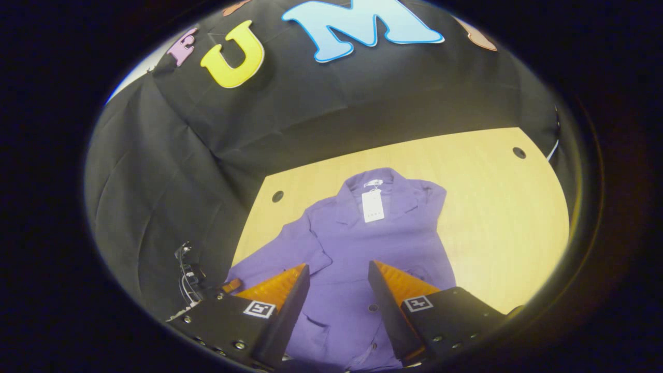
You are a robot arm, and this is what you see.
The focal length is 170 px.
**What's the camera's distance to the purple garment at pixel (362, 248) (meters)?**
Roughly 0.333 m from the viewpoint.

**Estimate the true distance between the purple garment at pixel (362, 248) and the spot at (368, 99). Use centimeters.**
The distance is about 44.8 cm.

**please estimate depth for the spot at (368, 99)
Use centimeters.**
Somewhere near 40.6 cm.

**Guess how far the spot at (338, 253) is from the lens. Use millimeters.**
Around 354 mm.

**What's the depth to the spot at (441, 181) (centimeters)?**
About 36.0 cm from the camera.

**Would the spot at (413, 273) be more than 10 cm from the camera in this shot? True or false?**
True

